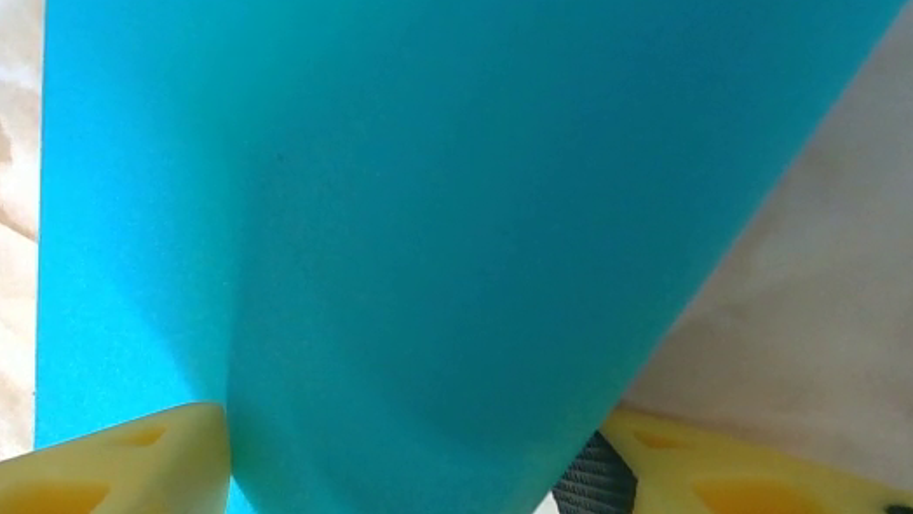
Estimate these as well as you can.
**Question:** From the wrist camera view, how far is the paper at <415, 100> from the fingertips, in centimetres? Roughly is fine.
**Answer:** 5 centimeters from the fingertips.

